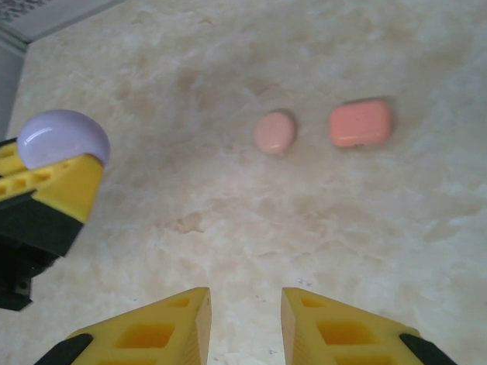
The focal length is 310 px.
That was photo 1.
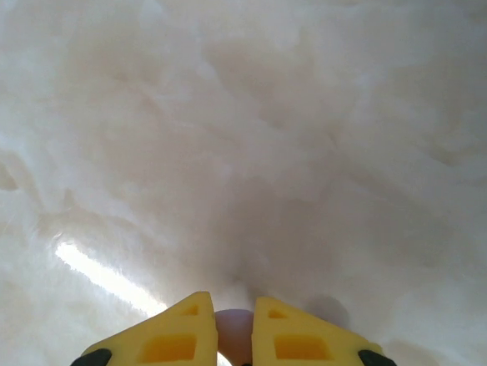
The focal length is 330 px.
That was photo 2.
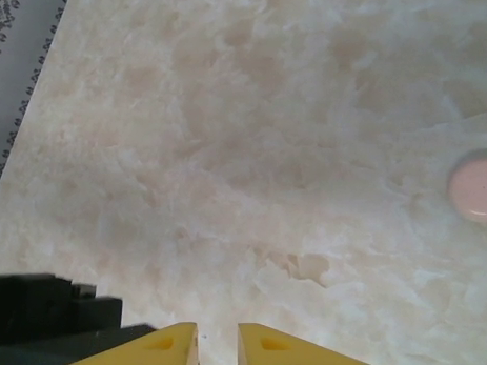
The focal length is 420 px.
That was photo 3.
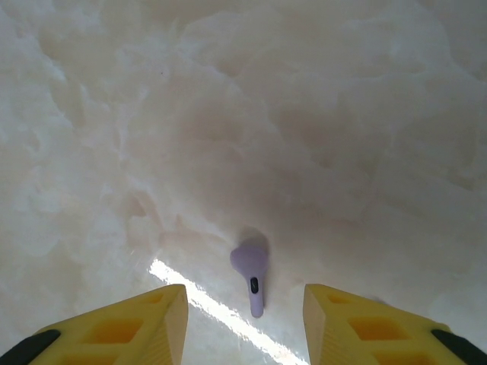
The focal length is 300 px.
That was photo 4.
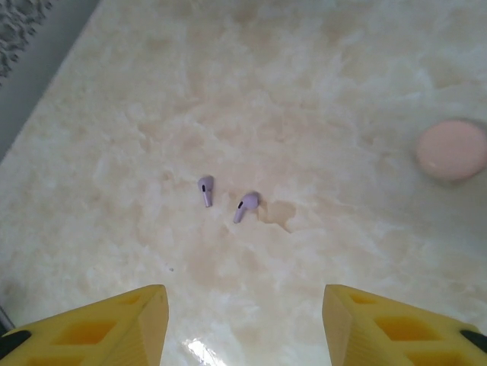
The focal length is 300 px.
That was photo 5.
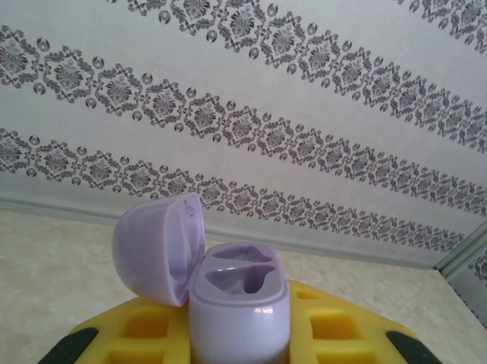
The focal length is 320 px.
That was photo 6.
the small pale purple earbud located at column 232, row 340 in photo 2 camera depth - 8.9 cm
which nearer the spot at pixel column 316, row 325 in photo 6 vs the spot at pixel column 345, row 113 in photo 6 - The spot at pixel column 316, row 325 in photo 6
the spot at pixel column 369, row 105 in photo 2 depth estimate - 10.5 cm
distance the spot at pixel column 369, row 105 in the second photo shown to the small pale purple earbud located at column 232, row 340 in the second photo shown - 8.2 cm
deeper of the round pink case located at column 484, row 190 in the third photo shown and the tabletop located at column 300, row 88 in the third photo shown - The tabletop
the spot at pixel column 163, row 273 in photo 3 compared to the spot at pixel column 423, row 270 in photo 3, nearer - The spot at pixel column 423, row 270 in photo 3
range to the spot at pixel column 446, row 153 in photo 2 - 10.7 cm
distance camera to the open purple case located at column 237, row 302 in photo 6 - 6.0 cm
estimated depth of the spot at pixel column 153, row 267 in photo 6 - 6.4 cm
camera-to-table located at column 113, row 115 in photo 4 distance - 14.7 cm
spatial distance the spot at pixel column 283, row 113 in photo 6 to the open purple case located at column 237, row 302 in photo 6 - 44.6 cm
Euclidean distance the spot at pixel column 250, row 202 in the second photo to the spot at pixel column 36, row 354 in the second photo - 9.4 cm
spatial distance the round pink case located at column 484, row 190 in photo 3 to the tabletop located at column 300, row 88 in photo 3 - 19.5 cm
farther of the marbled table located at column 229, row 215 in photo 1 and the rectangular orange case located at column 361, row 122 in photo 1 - The marbled table
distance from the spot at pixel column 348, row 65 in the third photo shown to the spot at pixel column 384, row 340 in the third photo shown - 25.4 cm
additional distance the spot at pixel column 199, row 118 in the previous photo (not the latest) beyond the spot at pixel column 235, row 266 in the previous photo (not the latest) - 8.0 cm
